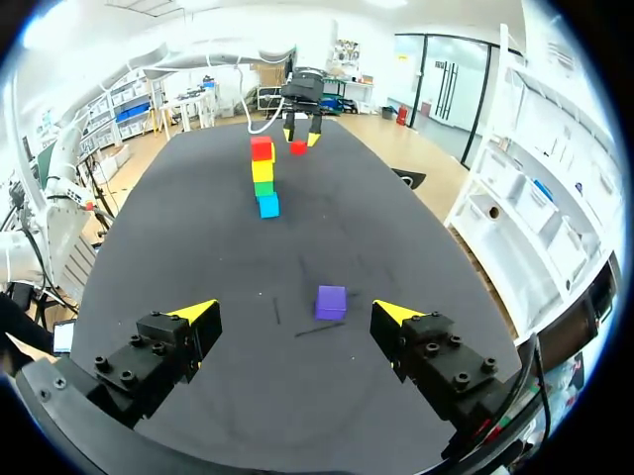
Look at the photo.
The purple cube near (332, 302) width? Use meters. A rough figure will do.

about 0.03 meters

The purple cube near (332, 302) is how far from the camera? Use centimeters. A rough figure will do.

about 21 centimeters

